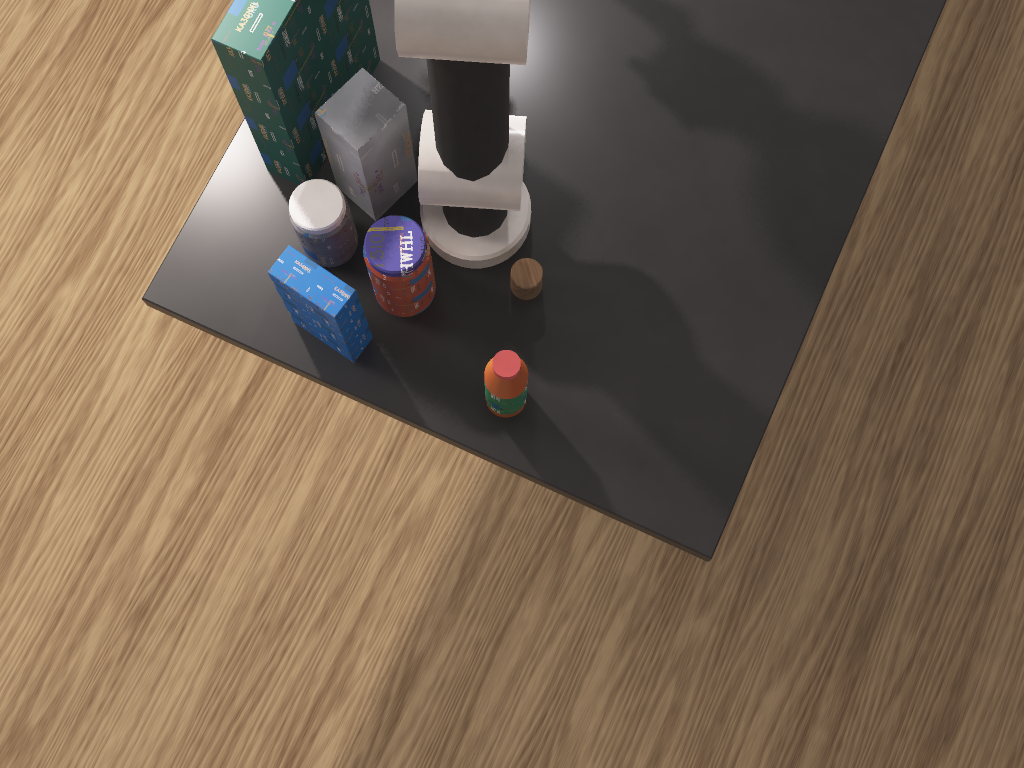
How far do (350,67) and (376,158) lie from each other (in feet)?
0.544

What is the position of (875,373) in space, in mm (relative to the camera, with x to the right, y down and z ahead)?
(678, -20, 2332)

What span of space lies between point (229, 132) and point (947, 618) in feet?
5.327

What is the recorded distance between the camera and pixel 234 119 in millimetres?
2453

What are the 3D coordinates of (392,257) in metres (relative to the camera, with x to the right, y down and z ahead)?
(-0.128, -0.136, 1.342)

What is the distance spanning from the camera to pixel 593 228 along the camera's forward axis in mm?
1514

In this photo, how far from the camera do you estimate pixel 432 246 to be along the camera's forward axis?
58.82 inches

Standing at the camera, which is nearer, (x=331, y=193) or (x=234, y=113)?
(x=331, y=193)

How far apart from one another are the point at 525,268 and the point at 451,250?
91 mm

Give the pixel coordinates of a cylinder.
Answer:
(526,278)

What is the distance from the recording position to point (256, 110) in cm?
135.4

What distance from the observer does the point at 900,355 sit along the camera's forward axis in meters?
2.342

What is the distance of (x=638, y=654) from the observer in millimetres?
2199

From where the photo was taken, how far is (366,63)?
1.526 m

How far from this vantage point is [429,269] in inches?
54.78

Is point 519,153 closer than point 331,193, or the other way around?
point 519,153

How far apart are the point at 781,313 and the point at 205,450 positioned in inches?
47.47

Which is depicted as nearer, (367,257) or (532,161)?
(367,257)
